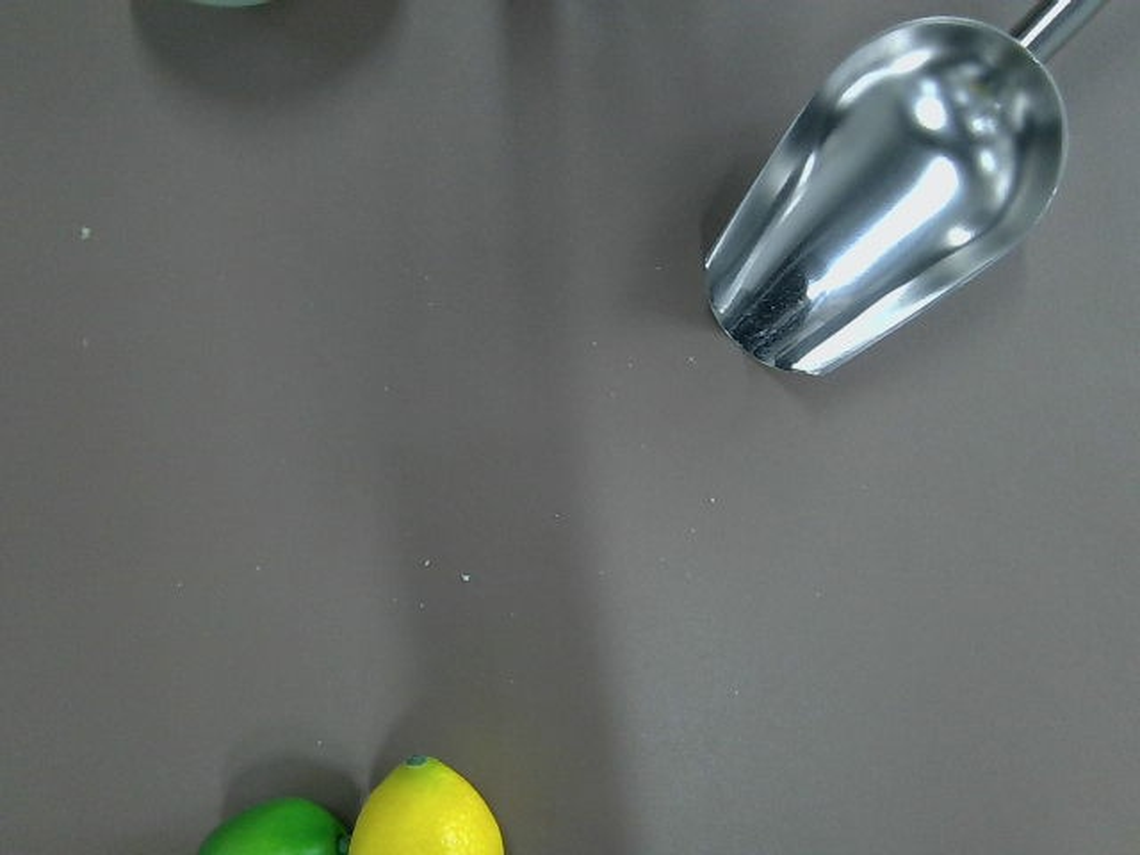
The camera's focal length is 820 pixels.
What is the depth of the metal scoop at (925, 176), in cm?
31.6
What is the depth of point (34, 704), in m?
0.407
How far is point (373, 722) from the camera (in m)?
0.387
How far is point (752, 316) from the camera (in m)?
0.349
